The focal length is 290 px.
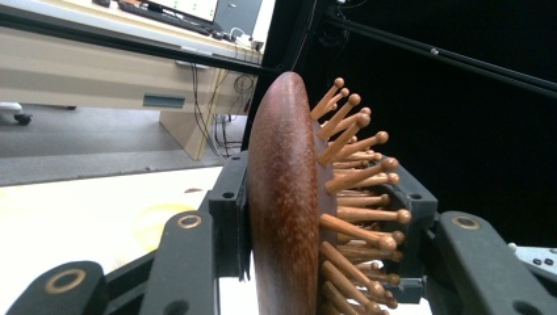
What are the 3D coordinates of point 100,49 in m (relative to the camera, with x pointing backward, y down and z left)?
(-1.172, -0.450, 0.740)

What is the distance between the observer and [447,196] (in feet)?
3.691

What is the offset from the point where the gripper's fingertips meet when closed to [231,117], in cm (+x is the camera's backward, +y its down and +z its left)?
(-196.6, -30.0, 35.3)

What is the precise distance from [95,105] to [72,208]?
1.117 m

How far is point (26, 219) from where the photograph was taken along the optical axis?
0.338 m

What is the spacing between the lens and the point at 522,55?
2.958 ft

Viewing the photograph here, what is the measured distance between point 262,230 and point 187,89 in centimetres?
156.2

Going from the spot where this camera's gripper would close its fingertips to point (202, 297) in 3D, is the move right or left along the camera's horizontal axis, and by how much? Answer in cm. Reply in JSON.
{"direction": "left", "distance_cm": 2.3}

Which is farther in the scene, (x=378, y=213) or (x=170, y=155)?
(x=170, y=155)

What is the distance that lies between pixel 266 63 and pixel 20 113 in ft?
4.386

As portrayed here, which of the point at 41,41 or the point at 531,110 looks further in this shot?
the point at 41,41

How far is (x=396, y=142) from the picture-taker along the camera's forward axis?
1.261 metres

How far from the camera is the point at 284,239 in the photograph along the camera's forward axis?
6.7 cm

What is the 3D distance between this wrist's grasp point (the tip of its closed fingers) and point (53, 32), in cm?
103.3

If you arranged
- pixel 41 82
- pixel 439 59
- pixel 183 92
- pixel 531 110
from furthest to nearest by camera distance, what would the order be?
1. pixel 183 92
2. pixel 41 82
3. pixel 439 59
4. pixel 531 110

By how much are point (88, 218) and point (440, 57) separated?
116.1cm

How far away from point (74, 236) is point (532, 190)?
4.088 ft

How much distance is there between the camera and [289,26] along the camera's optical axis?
4.462 ft

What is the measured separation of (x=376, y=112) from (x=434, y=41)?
0.364m

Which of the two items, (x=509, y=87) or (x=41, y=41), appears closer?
(x=509, y=87)

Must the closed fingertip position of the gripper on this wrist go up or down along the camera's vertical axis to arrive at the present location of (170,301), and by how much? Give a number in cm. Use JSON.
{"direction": "down", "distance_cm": 1.8}

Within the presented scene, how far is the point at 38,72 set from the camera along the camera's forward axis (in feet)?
3.618

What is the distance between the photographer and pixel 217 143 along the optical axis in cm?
188.9

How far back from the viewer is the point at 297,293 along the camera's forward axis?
0.067m

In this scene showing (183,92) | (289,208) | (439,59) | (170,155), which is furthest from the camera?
(170,155)

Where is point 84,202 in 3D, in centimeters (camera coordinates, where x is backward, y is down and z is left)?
(-39.6, 6.3, 27.2)

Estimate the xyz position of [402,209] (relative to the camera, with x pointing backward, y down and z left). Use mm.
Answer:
(-83, 15, -36)
